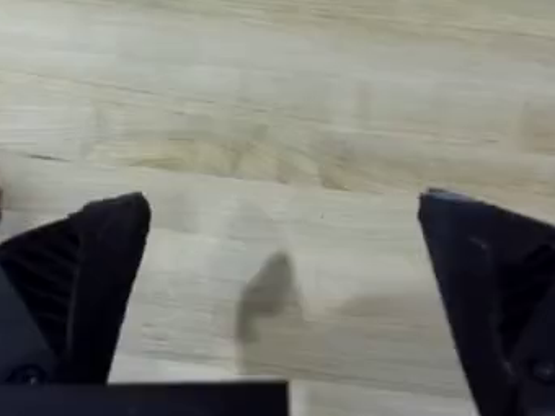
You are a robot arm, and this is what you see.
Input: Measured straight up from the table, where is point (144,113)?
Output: It's 0 mm up.
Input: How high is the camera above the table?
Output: The camera is at 437 mm.
